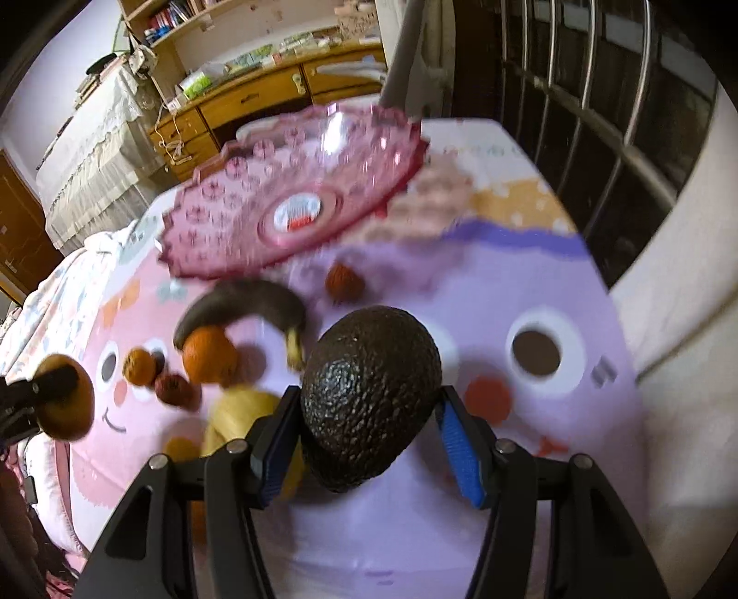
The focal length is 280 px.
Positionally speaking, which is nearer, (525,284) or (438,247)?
(525,284)

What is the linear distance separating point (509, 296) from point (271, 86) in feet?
3.848

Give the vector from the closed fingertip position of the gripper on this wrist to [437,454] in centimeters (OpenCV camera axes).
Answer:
(4.0, 4.8, 2.8)

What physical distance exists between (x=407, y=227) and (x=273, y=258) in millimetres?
134

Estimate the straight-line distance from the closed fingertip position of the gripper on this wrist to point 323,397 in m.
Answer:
0.039

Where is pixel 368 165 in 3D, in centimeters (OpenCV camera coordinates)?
(-0.2, -16.1, 26.7)

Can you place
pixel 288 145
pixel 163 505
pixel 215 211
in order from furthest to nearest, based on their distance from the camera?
pixel 288 145 → pixel 215 211 → pixel 163 505

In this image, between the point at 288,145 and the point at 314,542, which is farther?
the point at 288,145

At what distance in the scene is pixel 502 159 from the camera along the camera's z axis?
0.281 m

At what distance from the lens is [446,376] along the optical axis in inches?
7.05

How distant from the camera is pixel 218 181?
28.3 cm

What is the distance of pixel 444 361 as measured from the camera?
0.605 ft

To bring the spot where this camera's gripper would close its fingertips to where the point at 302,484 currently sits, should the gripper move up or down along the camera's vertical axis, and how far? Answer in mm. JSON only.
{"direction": "down", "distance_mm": 74}

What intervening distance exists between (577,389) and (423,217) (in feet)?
0.650

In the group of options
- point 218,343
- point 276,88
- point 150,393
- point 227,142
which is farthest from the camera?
point 227,142

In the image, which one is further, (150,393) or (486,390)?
(150,393)

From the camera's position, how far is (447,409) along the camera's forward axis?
9.8 centimetres

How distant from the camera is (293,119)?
0.289 metres

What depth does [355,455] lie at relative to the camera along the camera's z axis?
0.090m

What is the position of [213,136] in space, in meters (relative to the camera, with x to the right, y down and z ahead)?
(-0.712, -0.825, 0.941)

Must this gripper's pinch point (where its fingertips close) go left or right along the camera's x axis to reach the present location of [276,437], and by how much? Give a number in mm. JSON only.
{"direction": "left", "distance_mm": 31}

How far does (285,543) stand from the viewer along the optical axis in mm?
140

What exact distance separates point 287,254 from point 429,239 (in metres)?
0.129

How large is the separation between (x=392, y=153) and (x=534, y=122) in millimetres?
454

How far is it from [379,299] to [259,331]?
0.101 m

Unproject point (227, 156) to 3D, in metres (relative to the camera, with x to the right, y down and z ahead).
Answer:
(-0.184, -0.206, 0.285)

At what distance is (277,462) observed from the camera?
0.248 ft
